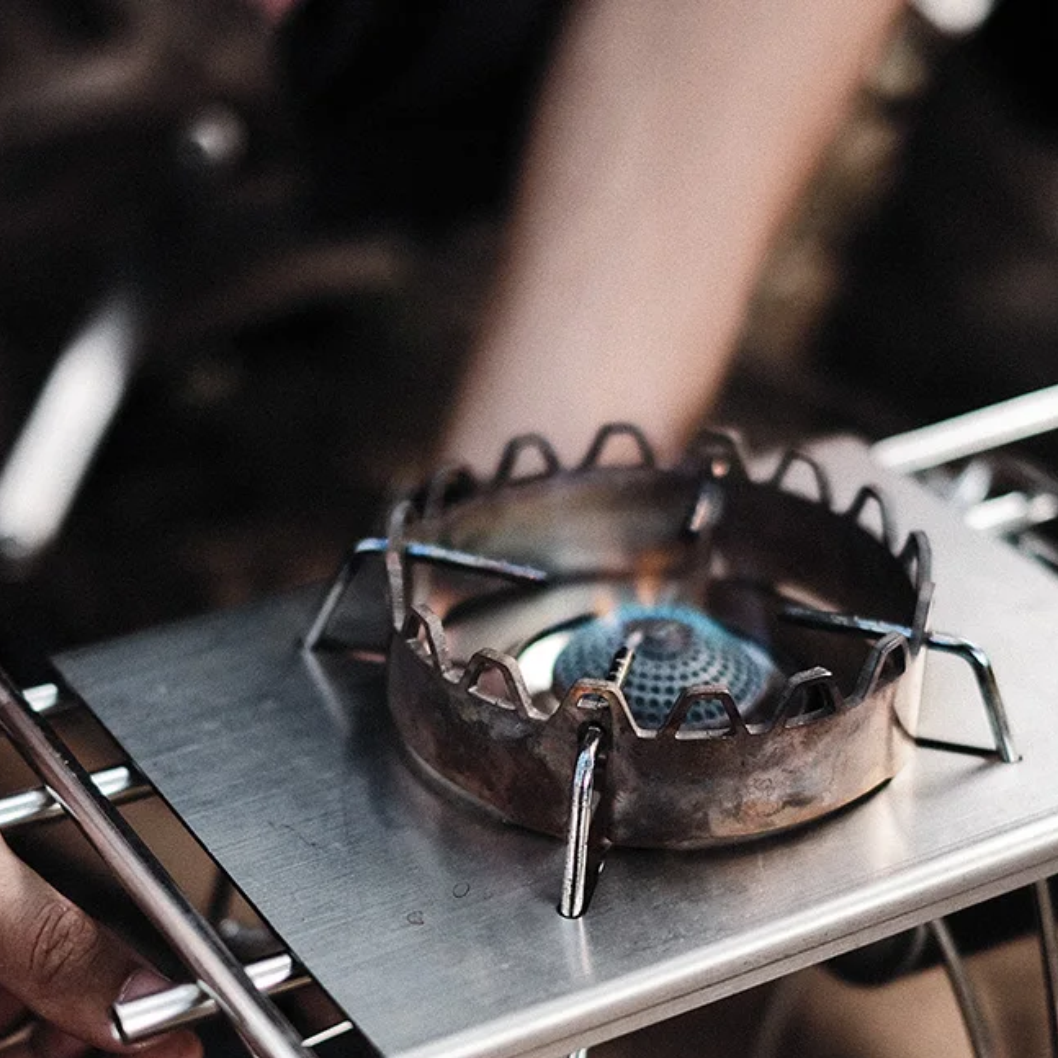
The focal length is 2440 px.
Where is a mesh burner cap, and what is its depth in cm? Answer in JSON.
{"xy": [667, 661], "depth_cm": 47.2}
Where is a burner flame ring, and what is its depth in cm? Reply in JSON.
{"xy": [707, 721], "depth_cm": 46.7}
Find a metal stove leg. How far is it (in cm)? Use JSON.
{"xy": [983, 1024], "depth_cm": 53.5}
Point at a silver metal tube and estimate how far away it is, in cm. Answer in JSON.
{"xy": [152, 887], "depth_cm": 41.6}
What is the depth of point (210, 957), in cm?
40.3
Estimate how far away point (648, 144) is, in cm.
61.9
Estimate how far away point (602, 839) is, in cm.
43.5
